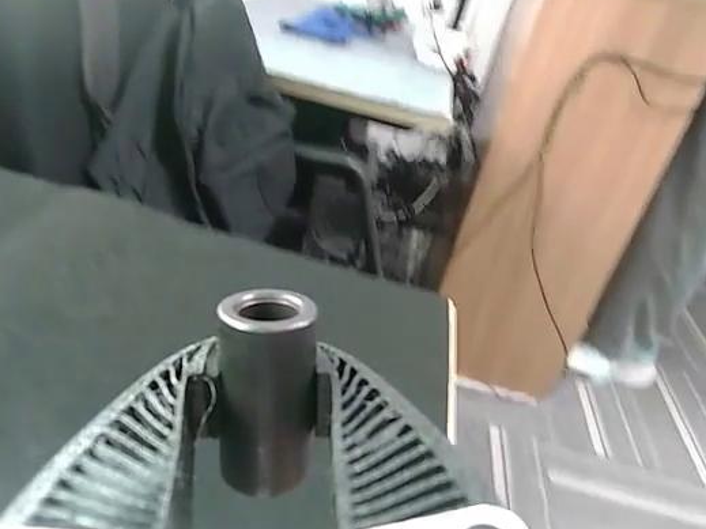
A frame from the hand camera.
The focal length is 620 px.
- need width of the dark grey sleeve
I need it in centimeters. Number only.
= 1.9
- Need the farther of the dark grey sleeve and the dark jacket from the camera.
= dark jacket
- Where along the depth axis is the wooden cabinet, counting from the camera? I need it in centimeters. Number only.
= 106.4
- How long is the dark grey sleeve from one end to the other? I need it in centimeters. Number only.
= 4.1
